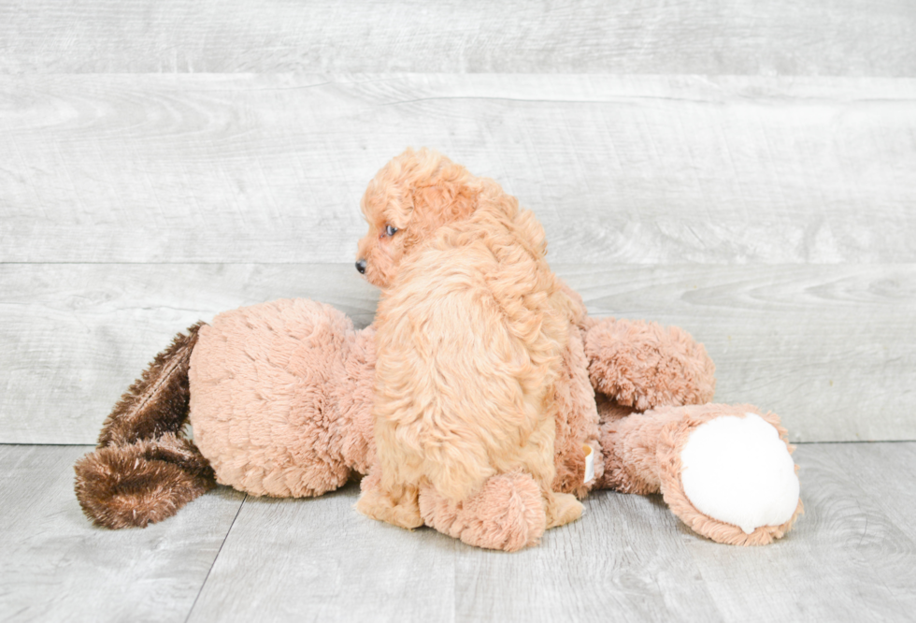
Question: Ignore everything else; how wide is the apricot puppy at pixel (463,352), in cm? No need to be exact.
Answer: Approximately 12 cm.

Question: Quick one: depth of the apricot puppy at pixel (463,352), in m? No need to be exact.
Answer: Approximately 0.64 m.

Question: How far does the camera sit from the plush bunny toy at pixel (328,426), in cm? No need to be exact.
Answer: Approximately 74 cm.

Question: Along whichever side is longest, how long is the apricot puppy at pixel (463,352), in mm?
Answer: Approximately 231 mm.

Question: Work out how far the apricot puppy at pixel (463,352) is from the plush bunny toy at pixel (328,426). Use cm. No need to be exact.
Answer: Approximately 14 cm.

